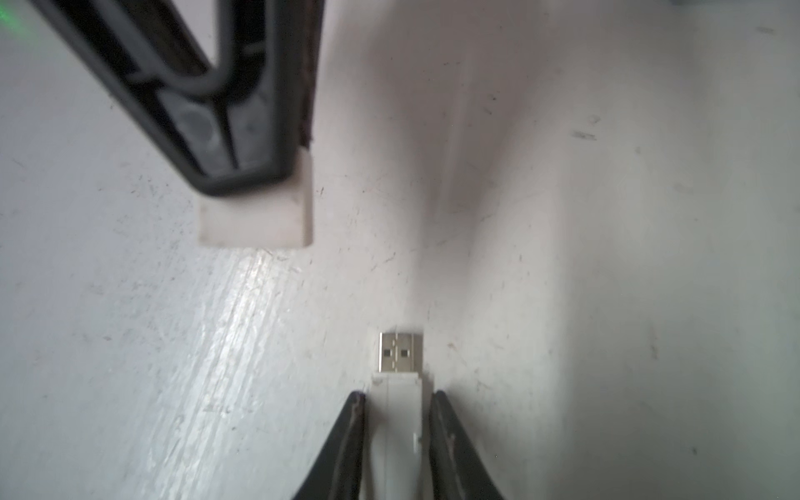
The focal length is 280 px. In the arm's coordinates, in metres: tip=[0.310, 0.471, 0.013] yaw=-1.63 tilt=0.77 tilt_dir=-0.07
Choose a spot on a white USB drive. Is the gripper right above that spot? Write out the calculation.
White USB drive: at (396, 415)
Where the gripper would land: (399, 407)
Error right in the image ~ -0.001 m
Error up in the image ~ -0.001 m
Image right, in the arm's axes = (cos(yaw), sin(yaw)) = (cos(-1.63), sin(-1.63)) = (-0.059, -0.998)
Image up, in the arm's axes = (-sin(yaw), cos(yaw)) = (0.998, -0.059)
Move = error right * image right + error up * image up = -0.001 * (-0.059, -0.998) + (-0.001) * (0.998, -0.059) = (-0.001, 0.001) m
Target = tip + move = (0.310, 0.471) + (-0.001, 0.001) = (0.309, 0.472) m
Distance to move = sqrt((-0.001)**2 + 0.001**2) = 0.001 m
Lined up (within 0.02 m)? 0.001 < 0.02, so yes
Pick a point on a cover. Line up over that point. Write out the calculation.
Cover: at (256, 220)
Where the gripper would land: (399, 407)
Error right in the image ~ -0.024 m
Error up in the image ~ 0.037 m
Image right, in the arm's axes = (cos(yaw), sin(yaw)) = (cos(-1.63), sin(-1.63)) = (-0.059, -0.998)
Image up, in the arm's axes = (-sin(yaw), cos(yaw)) = (0.998, -0.059)
Move = error right * image right + error up * image up = -0.024 * (-0.059, -0.998) + 0.037 * (0.998, -0.059) = (0.038, 0.022) m
Target = tip + move = (0.310, 0.471) + (0.038, 0.022) = (0.348, 0.493) m
Distance to move = sqrt(0.038**2 + 0.022**2) = 0.044 m
Already lined up (within 0.02 m)? 0.044 >= 0.02, so no
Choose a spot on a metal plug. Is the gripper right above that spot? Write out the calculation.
Metal plug: at (401, 352)
Where the gripper would land: (399, 407)
Error right in the image ~ 0.001 m
Error up in the image ~ 0.017 m
Image right, in the arm's axes = (cos(yaw), sin(yaw)) = (cos(-1.63), sin(-1.63)) = (-0.059, -0.998)
Image up, in the arm's axes = (-sin(yaw), cos(yaw)) = (0.998, -0.059)
Move = error right * image right + error up * image up = 0.001 * (-0.059, -0.998) + 0.017 * (0.998, -0.059) = (0.017, -0.002) m
Target = tip + move = (0.310, 0.471) + (0.017, -0.002) = (0.327, 0.469) m
Distance to move = sqrt(0.017**2 + (-0.002)**2) = 0.017 m
Lined up (within 0.02 m)? 0.017 < 0.02, so yes
